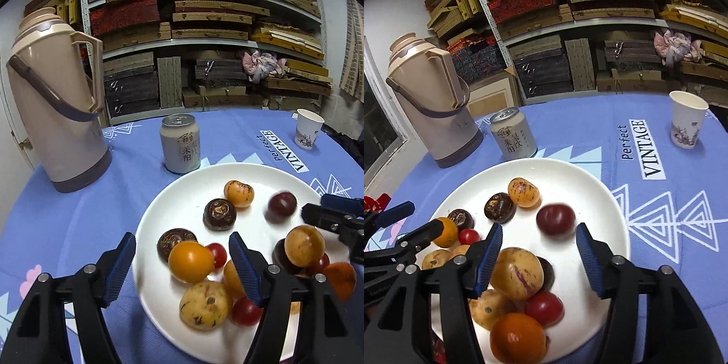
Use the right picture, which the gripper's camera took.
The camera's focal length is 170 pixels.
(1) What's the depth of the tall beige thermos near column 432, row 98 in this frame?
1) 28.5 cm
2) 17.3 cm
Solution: 1) 28.5 cm
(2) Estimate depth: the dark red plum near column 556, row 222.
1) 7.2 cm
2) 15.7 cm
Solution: 2) 15.7 cm
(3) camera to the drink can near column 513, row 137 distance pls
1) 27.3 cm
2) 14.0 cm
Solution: 1) 27.3 cm
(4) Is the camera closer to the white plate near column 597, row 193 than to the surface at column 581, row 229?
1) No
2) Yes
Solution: 1) No
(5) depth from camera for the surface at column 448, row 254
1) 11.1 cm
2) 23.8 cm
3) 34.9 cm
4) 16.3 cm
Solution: 4) 16.3 cm
